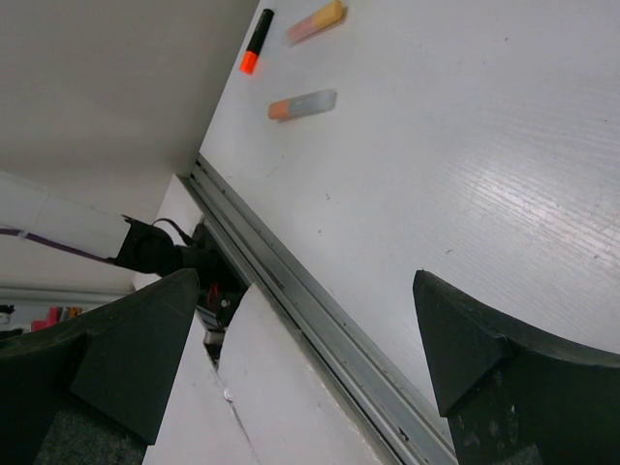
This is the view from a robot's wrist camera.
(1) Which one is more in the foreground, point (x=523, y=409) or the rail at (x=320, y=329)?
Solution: Point (x=523, y=409).
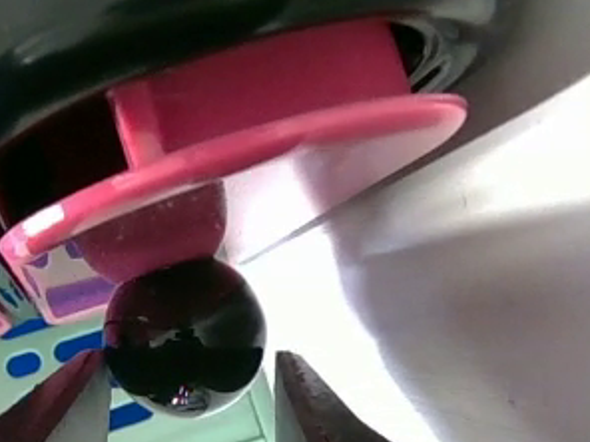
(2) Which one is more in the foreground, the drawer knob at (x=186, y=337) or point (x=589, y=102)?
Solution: Point (x=589, y=102).
